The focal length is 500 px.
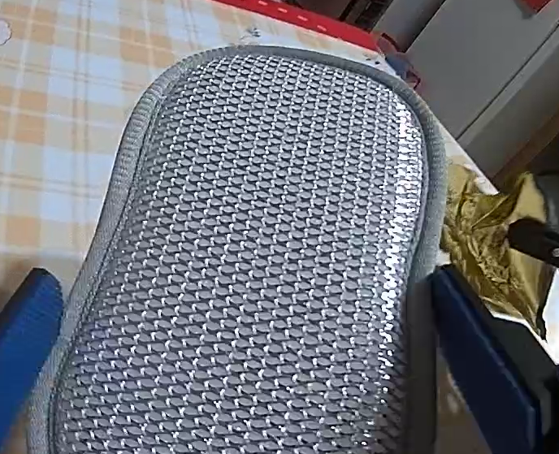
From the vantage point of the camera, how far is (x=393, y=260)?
0.121m

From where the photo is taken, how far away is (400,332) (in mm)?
112

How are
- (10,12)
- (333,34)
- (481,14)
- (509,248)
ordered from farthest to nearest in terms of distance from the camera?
(481,14) > (333,34) > (10,12) > (509,248)

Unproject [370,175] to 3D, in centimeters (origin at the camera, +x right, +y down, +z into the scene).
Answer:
(2.4, -1.3, 13.2)

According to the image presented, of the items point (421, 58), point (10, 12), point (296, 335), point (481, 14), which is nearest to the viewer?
point (296, 335)

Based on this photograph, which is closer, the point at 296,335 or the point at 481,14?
the point at 296,335

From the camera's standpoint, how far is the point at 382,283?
0.117 m

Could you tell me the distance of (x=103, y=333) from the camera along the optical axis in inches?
4.12

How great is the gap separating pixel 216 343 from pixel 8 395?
0.045 metres

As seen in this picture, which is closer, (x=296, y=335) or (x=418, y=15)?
(x=296, y=335)

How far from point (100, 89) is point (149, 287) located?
0.893ft

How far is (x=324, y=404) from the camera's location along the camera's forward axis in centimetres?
10.2

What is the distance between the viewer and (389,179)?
0.132m

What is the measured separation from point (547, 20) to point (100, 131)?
1.566 m

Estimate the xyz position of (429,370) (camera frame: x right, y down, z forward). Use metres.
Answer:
(0.034, 0.034, 0.109)

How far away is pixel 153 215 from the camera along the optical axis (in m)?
0.120

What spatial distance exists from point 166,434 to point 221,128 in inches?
3.15

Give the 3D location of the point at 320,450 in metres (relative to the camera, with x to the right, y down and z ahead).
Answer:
(0.009, 0.047, 0.097)

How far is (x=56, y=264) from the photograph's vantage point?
0.249 metres

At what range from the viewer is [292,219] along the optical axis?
0.402 ft

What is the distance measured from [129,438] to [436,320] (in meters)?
0.073

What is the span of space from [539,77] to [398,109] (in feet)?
5.437
